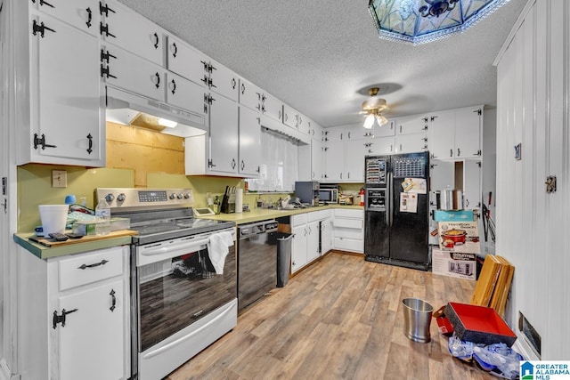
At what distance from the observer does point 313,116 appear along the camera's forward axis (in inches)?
173

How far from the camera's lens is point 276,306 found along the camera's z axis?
2.50 meters

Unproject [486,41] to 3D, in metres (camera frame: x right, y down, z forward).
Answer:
(1.78, -1.32, 2.11)

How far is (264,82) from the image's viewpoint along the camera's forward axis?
304cm

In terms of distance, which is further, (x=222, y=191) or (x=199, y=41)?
(x=222, y=191)

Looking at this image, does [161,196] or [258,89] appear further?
[258,89]

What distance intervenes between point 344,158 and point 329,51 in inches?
109

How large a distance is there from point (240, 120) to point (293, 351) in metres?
2.37

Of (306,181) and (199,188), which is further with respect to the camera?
(306,181)

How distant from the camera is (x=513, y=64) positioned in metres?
2.00

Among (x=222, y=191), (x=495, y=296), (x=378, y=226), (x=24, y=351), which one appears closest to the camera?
(x=24, y=351)

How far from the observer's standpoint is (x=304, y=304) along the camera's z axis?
254 centimetres

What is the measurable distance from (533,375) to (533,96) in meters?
1.74

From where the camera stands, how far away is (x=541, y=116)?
1511 mm

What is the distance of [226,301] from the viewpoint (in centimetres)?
205

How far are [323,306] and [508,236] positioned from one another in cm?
181

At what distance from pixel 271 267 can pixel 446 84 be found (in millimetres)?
3132

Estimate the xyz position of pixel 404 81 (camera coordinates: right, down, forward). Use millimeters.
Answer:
(1463, -1327, 2918)

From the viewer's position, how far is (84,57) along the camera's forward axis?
1.55m

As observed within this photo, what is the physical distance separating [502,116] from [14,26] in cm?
383

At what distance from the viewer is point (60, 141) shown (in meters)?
1.47

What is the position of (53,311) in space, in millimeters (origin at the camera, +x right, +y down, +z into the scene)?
(-1121, 588, 1159)

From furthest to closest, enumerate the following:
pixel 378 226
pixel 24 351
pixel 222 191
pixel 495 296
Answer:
pixel 378 226 → pixel 222 191 → pixel 495 296 → pixel 24 351
